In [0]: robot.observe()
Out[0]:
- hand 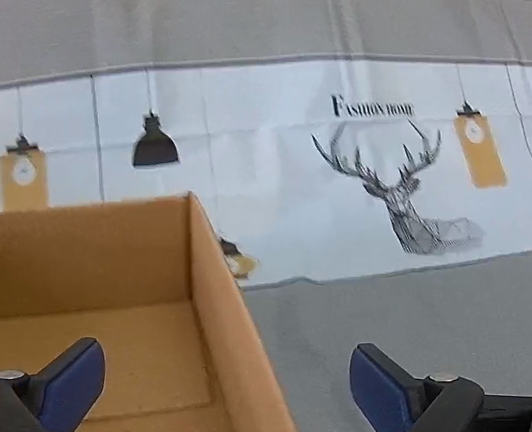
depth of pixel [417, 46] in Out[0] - 0.71 m
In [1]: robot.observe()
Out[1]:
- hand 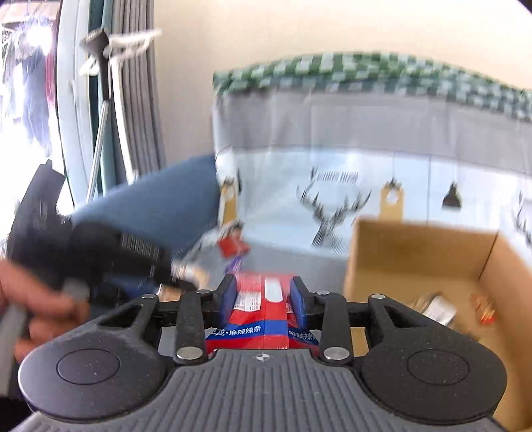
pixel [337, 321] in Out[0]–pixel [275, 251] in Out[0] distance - 0.14 m
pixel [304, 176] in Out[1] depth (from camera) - 0.63 m
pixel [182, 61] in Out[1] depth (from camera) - 0.83 m
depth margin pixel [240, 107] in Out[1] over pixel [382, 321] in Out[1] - 0.57 m
